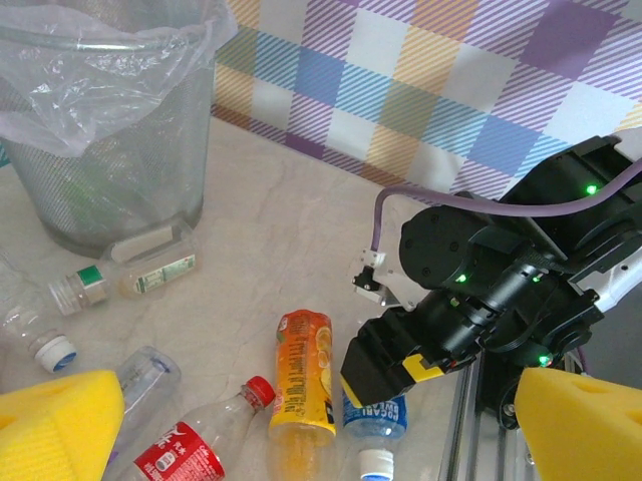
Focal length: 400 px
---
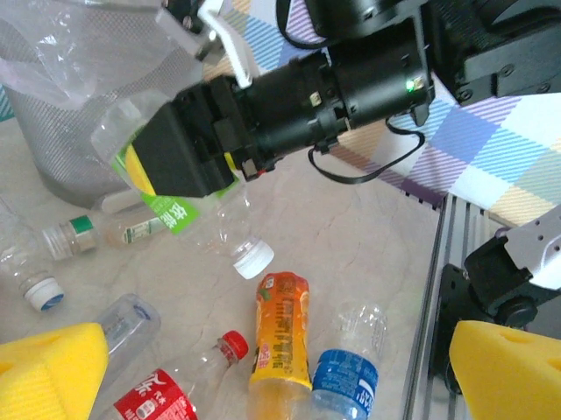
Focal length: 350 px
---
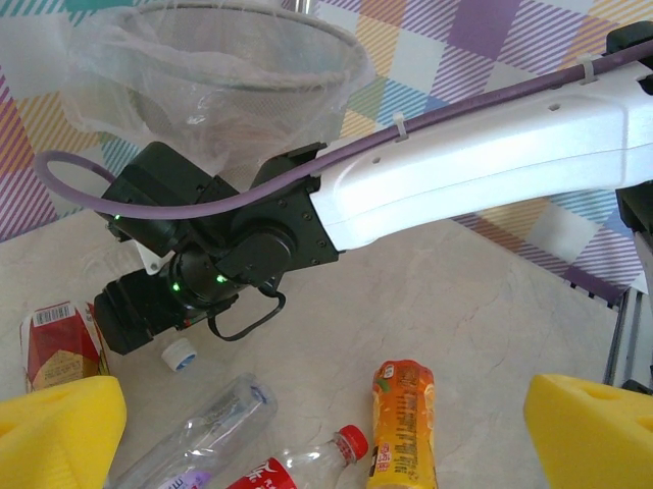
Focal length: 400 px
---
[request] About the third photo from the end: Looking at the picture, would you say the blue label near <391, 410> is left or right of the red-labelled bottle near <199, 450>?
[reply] Right
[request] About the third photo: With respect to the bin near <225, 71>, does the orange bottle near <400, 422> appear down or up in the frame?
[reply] Down
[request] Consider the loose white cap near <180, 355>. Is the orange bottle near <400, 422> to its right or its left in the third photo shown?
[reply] Right
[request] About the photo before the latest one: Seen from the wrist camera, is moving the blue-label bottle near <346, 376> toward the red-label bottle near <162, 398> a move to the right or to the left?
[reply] Left
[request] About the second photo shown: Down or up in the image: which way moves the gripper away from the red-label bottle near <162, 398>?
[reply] Up
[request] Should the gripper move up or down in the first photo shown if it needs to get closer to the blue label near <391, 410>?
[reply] Down
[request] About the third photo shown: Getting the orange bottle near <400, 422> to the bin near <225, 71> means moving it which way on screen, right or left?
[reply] Left
